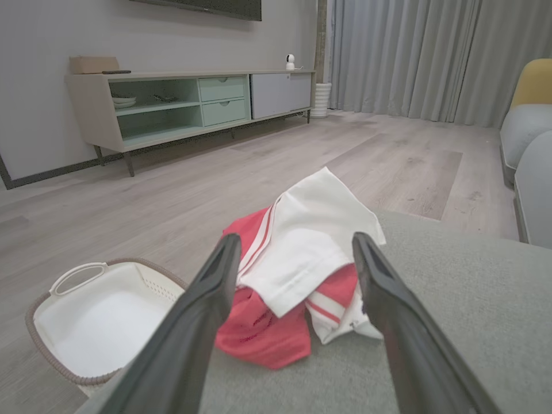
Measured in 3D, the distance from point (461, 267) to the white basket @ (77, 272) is 70 cm.
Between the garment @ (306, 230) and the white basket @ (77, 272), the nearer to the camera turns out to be the garment.
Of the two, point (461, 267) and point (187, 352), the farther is point (461, 267).
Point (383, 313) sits 7 cm from the camera.
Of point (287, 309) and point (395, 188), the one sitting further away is point (395, 188).
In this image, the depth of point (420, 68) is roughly 310 cm.
